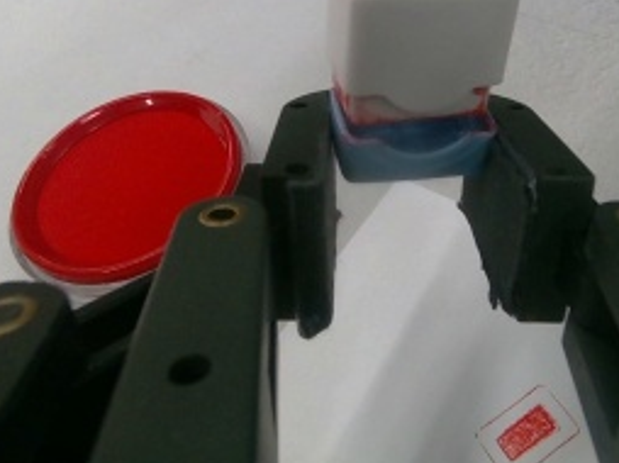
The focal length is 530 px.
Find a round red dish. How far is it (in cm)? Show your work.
Pixel: (145, 157)
Endpoints: (37, 267), (208, 101)
Span in pixels = √((208 - 37)² + (267 - 101)²) = 238 px
Actual span ≈ 7.5 cm
Distance = focal length · actual span / span in pixels = 530 · 7.5 / 238 = 16.7 cm
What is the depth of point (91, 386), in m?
0.064
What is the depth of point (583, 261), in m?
0.081
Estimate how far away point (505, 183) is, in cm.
9.1
